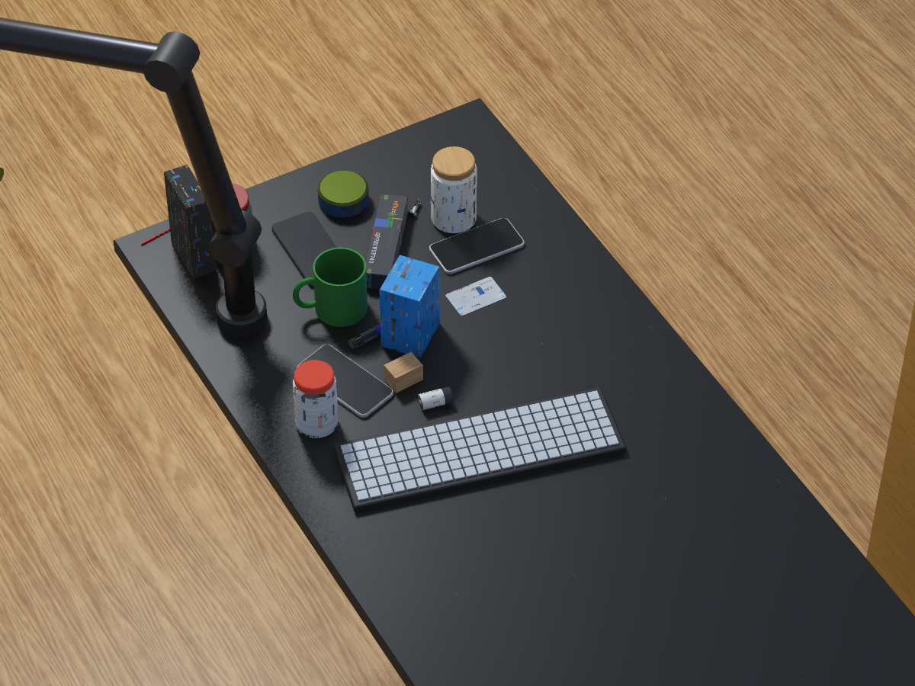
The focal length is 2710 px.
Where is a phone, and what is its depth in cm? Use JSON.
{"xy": [476, 245], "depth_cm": 448.3}
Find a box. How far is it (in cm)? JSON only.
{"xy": [409, 306], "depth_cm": 424.4}
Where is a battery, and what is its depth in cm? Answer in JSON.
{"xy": [435, 398], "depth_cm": 424.1}
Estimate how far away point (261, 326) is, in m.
4.361
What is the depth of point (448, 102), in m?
6.056
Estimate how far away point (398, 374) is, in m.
4.257
